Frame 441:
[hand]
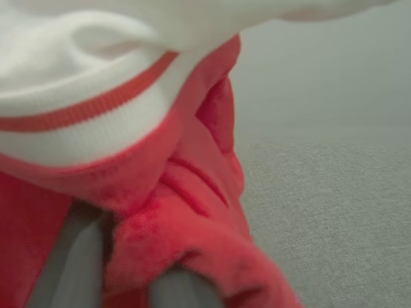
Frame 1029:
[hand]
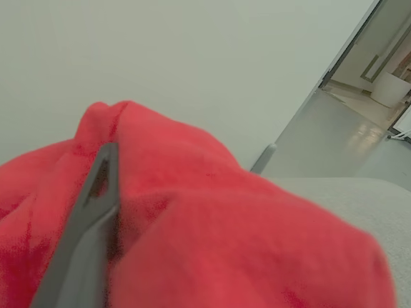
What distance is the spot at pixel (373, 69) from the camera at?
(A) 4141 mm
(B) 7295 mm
(A)
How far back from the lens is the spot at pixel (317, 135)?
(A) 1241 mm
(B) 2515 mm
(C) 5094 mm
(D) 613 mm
(B)
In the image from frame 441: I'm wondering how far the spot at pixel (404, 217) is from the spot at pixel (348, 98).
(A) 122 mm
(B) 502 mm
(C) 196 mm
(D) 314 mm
(B)
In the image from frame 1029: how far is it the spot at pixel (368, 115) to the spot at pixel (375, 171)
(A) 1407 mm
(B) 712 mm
(A)
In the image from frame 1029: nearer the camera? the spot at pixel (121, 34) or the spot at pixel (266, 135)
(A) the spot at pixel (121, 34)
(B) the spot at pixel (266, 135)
(A)
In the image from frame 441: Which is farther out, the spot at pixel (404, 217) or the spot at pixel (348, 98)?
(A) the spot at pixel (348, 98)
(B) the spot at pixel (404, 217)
(A)
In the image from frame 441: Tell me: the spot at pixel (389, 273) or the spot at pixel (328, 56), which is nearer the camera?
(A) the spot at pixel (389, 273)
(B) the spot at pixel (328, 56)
(A)
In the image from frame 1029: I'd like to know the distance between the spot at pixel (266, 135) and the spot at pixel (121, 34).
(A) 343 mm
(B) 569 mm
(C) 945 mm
(B)
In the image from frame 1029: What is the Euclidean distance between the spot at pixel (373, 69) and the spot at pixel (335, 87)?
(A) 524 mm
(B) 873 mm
(A)
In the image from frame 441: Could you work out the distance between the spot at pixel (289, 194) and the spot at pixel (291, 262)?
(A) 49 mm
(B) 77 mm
(B)
